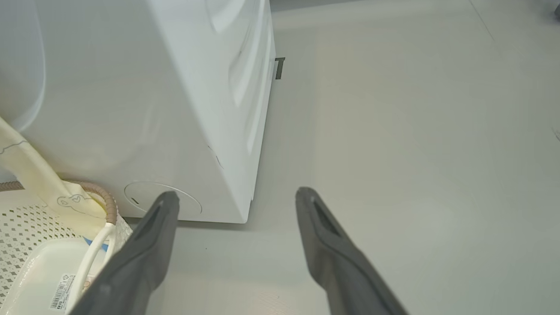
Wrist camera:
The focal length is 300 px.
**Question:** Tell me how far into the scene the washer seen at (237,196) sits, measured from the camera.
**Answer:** approximately 365 mm

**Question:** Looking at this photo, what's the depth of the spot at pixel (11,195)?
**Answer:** approximately 378 mm

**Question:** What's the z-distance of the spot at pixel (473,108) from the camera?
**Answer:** approximately 526 mm

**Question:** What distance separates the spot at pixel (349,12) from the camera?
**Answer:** approximately 748 mm

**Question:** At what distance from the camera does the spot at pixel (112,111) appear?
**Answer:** approximately 247 mm

